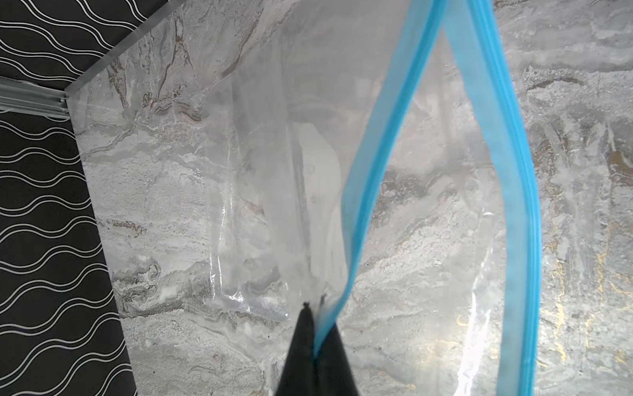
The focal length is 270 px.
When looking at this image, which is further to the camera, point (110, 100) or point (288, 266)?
point (110, 100)

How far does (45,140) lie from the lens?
46.6 cm

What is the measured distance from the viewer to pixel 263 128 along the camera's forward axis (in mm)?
321

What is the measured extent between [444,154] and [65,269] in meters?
0.579

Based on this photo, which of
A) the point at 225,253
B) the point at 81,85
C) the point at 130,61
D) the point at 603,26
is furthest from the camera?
the point at 81,85

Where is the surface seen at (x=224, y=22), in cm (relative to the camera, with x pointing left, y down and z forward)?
(12.0, -21.3, 32.9)

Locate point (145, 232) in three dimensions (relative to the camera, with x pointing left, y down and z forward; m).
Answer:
(0.250, 0.046, 0.400)

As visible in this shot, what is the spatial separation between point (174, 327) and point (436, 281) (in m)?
0.353

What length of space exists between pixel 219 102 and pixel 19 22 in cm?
29.4

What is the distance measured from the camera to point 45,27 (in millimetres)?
363

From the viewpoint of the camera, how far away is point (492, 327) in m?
0.257

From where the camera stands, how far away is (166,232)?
1.269 feet

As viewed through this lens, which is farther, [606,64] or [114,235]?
[114,235]

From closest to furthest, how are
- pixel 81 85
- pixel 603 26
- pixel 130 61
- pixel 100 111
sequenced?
pixel 603 26 → pixel 130 61 → pixel 100 111 → pixel 81 85

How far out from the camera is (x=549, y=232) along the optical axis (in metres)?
0.234

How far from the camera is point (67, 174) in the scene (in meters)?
0.481

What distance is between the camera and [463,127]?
249 mm

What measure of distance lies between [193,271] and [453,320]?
1.049ft

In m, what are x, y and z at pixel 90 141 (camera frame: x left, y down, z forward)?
(0.367, -0.087, 0.431)

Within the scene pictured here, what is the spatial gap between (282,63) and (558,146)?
28.4 cm

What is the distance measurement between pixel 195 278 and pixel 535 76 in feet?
1.436

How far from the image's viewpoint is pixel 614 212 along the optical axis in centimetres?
21.8

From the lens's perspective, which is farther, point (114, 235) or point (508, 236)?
point (114, 235)
